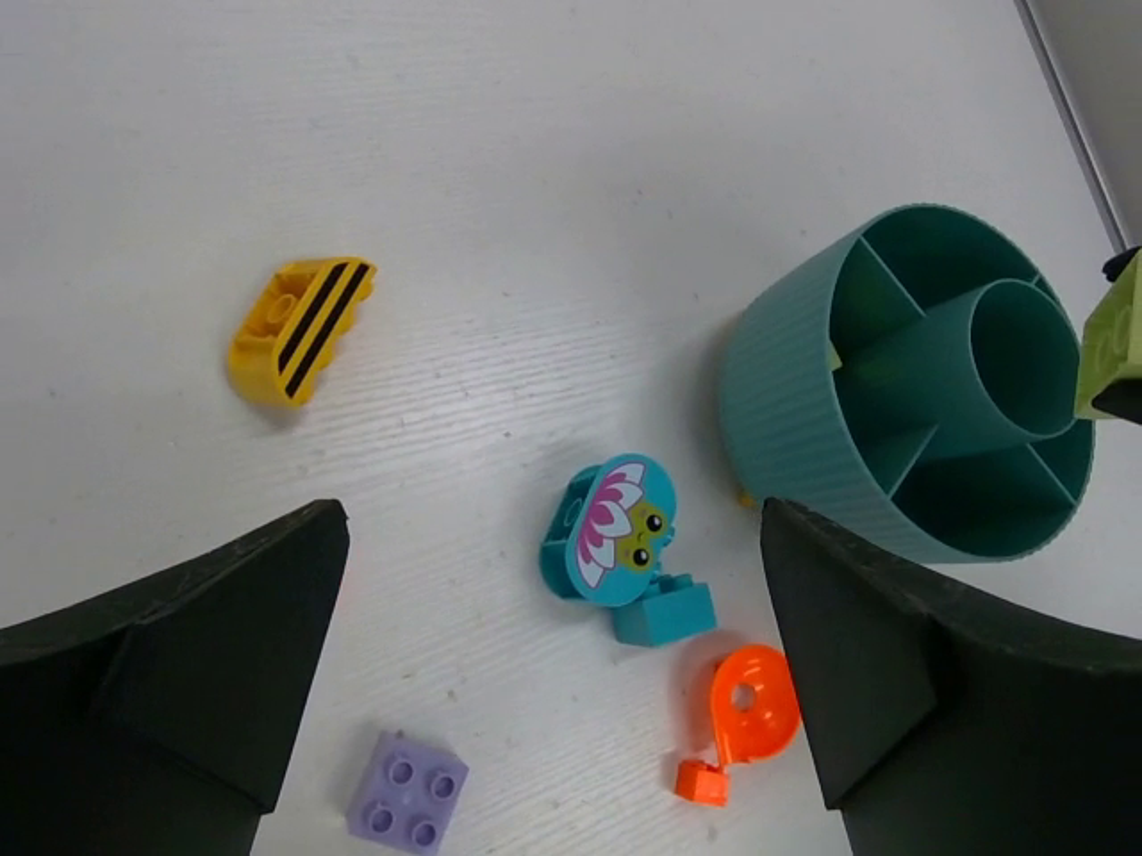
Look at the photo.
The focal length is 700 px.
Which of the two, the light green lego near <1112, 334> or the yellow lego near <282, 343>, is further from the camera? yellow lego
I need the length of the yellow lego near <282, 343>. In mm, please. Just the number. 61
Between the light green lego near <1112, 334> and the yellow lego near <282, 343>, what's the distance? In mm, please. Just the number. 252
